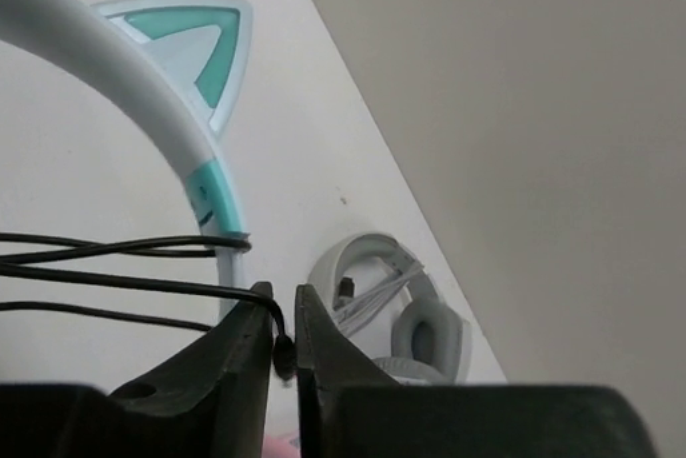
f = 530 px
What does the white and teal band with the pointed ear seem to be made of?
Hard plastic
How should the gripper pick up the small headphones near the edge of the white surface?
Grip them gently by the curved band and lift slowly so the cord doesn't snag.
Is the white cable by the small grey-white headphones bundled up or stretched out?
Bundled up
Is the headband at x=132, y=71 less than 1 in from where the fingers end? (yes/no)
no
